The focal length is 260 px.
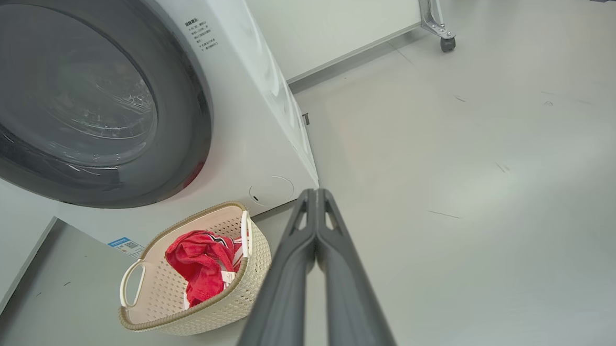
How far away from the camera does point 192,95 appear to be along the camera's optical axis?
0.41 m

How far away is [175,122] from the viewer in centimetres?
44.8

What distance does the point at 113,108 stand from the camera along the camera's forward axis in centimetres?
48.0

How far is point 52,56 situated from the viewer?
406 mm

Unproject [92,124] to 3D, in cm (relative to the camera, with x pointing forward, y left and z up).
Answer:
(49.5, 41.8, 9.5)

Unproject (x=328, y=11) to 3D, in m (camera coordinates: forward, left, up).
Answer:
(0.939, -0.072, 0.565)

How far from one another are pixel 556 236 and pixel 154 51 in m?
0.70

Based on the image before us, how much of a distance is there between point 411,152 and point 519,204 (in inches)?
10.39

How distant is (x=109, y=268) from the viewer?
2.725 feet

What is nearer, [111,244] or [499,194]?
[499,194]

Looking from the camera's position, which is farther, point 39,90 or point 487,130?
point 487,130

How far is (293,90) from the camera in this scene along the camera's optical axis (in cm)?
120.5

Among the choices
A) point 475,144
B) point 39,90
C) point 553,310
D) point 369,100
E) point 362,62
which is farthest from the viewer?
point 362,62

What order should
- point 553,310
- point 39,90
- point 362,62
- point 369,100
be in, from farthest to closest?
point 362,62 → point 369,100 → point 39,90 → point 553,310

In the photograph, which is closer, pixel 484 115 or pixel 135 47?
pixel 135 47

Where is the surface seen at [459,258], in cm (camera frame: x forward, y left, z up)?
(45.5, -27.5, -15.5)

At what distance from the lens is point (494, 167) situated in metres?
0.56

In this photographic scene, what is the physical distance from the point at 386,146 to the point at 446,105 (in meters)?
0.21

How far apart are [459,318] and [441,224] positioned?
0.18 metres

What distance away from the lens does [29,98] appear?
44.4 centimetres

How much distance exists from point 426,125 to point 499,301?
47.7 centimetres

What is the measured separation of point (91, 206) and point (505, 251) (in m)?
0.82

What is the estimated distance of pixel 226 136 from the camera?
1.699ft
